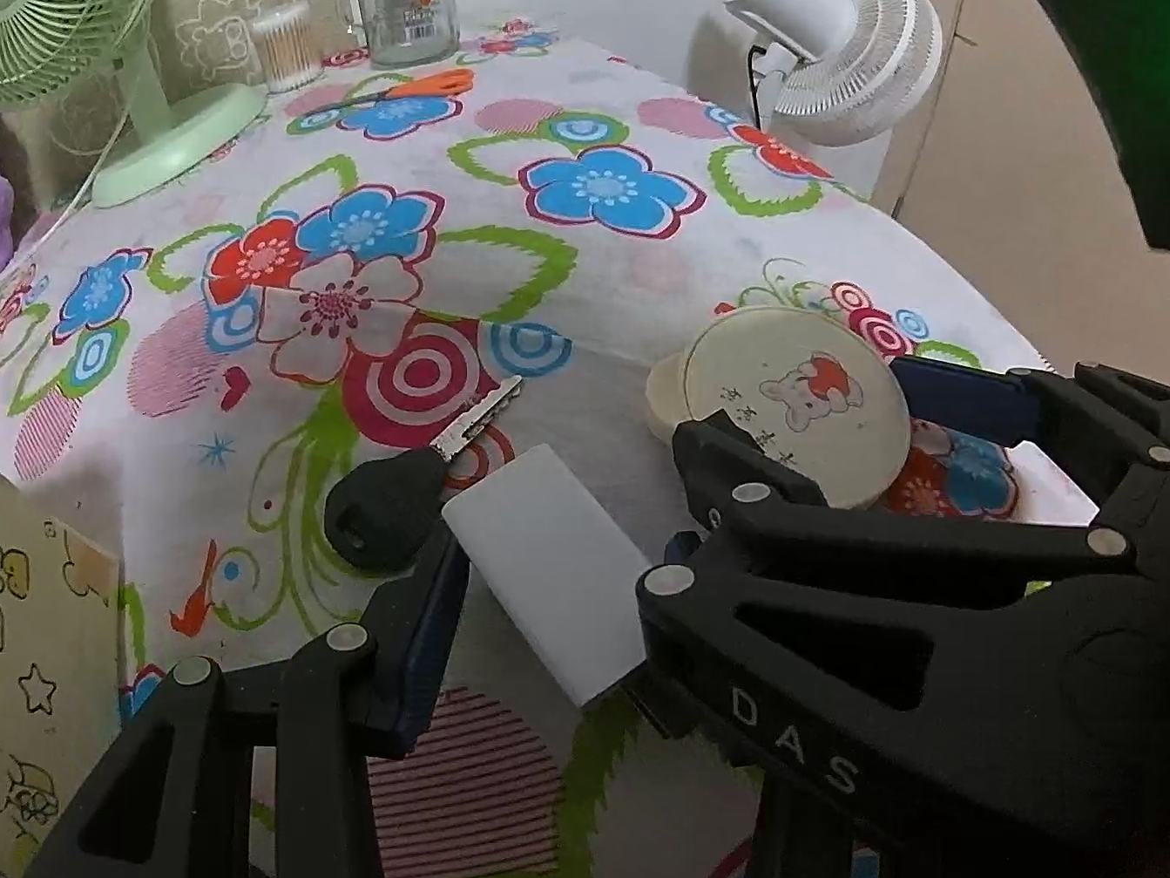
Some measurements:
What would you say the width of the white rectangular block is?

roughly 2.5 centimetres

Where along the depth axis is the flowered tablecloth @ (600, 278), counting from the camera?

roughly 19.4 centimetres

How far is the white rectangular block @ (548, 575) to the flowered tablecloth?

roughly 13.0 centimetres

Estimate the distance from the camera to the white rectangular block.

roughly 9.0 centimetres

